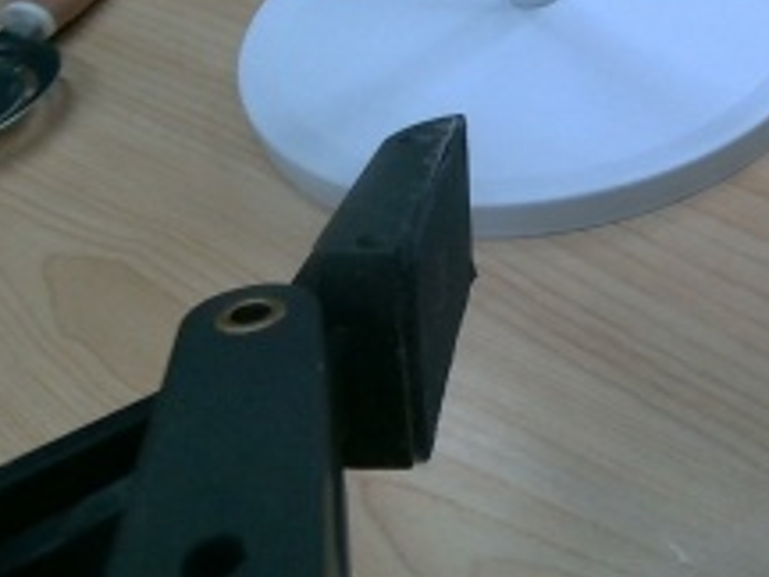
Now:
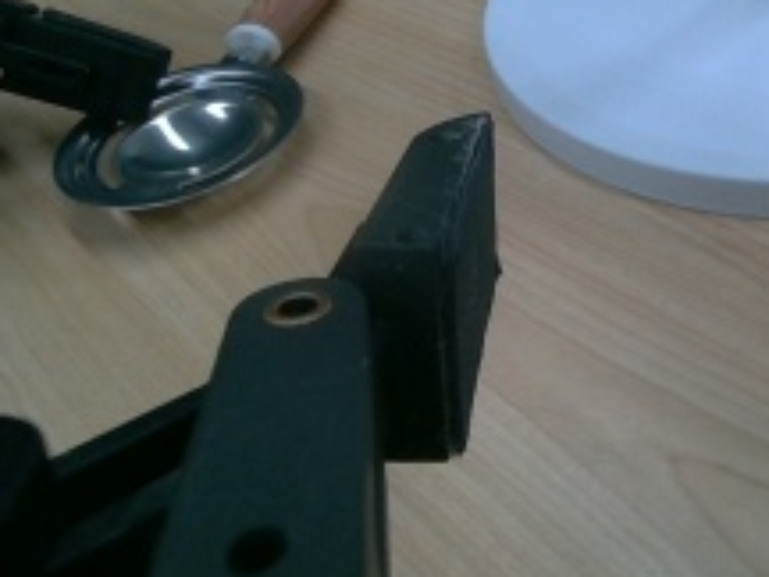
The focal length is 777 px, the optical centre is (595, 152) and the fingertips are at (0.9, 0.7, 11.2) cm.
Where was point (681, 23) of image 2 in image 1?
[432, 42]
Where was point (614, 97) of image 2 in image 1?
[354, 123]
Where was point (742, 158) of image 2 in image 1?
[484, 181]
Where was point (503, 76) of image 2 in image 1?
[249, 105]
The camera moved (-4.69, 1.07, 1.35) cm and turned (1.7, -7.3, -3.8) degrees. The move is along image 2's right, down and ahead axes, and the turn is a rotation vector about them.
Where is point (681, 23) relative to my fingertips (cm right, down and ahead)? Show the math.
Match in image 1: (432, 42)
Lens distortion: small
Without the rotation = (432, 42) rotated by (-1.7, 7.3, 3.8) degrees = (540, 60)
Disparity in x = 540 - 681 = -141 px
Pixels from centre = 540 - 595 = -55 px
Depth = (focal length * move right - pixels from centre * move ahead) / disparity = (777 * (-4.69) - (-55) * 1.35) / (-141) = (-3644.13 - (-74.25)) / (-141) = -3569.88 / (-141) = 25.3 cm
Right of the camera = (x - centre x) * depth / focal length = (681 - 595) * 25.3 / 777 = 2.8 cm
Down from the camera = (y - centre y) * depth / focal length = (23 - 152) * 25.3 / 777 = -4.2 cm
From the fingertips = (right, down, depth) - fingertips = (2.8, -4.2, 25.3) - (0.9, 0.7, 11.2) = (1.9, -4.9, 14.1) cm
Between the fingers? no
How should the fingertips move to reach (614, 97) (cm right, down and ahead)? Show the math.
Match in image 1: (354, 123)
Lens distortion: small
Without the rotation = (354, 123) rotated by (-1.7, 7.3, 3.8) degrees = (461, 134)
Disparity in x = 461 - 614 = -153 px
Pixels from centre = 461 - 595 = -134 px
Depth = (focal length * move right - pixels from centre * move ahead) / disparity = (777 * (-4.69) - (-134) * 1.35) / (-153) = (-3644.13 - (-180.9)) / (-153) = -3463.23 / (-153) = 22.6 cm
Right of the camera = (x - centre x) * depth / focal length = (614 - 595) * 22.6 / 777 = 0.6 cm
Down from the camera = (y - centre y) * depth / focal length = (97 - 152) * 22.6 / 777 = -1.6 cm
From the fingertips = (right, down, depth) - fingertips = (0.6, -1.6, 22.6) - (0.9, 0.7, 11.2) = (-0.3, -2.3, 11.4) cm
Between the fingers? no
